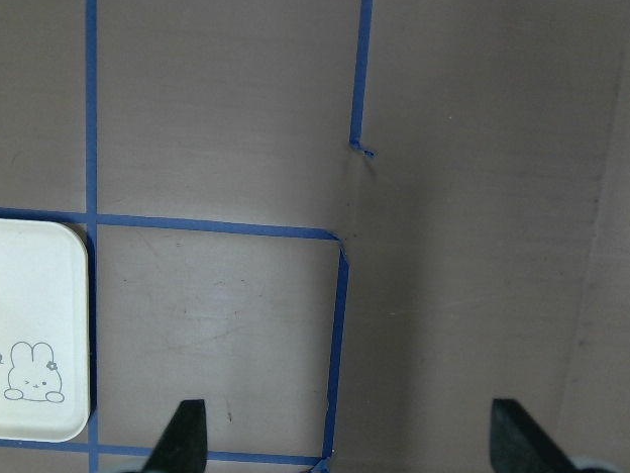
* **est. distance the spot at pixel 153,45 to the spot at pixel 292,387 (inches):** 13.7
* **camera range to the spot at pixel 284,454 (inches):** 19.1
* **the spot at pixel 395,299 camera depth (inches):** 18.1
